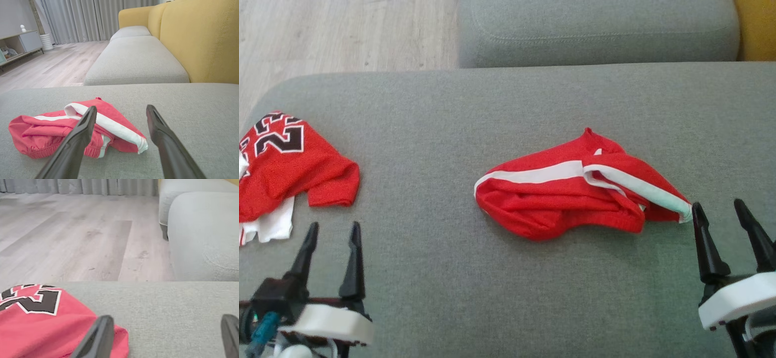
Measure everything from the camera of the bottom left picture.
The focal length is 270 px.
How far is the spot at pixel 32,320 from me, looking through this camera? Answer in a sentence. The camera depth at the spot at pixel 32,320 is 30.0 centimetres.
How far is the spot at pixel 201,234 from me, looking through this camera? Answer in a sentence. The camera depth at the spot at pixel 201,234 is 81.4 centimetres.
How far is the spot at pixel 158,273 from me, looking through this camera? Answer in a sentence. The camera depth at the spot at pixel 158,273 is 137.5 centimetres.
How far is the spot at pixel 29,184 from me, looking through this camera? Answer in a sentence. The camera depth at the spot at pixel 29,184 is 383.0 centimetres.
